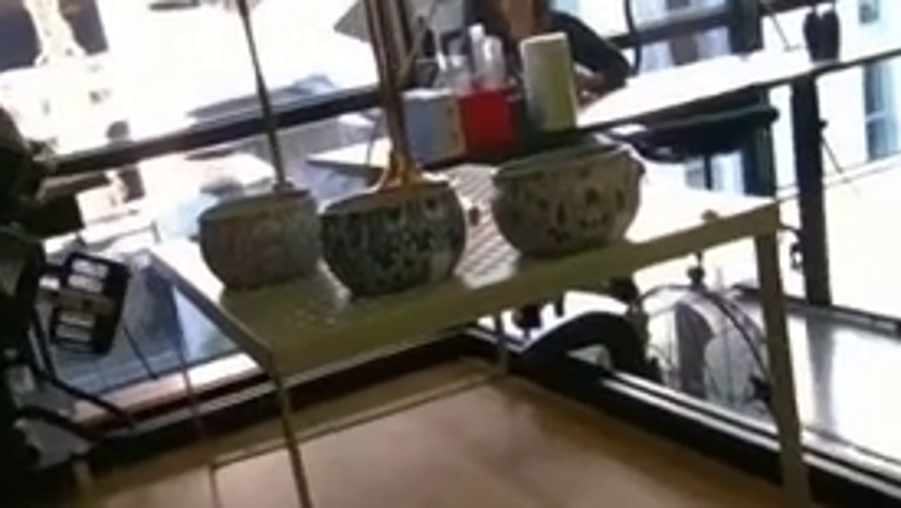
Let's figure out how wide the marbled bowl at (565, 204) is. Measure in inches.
1.6 inches.

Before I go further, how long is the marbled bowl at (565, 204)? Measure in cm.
6.1 centimetres.

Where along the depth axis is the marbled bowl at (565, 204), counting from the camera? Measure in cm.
42.7 centimetres.

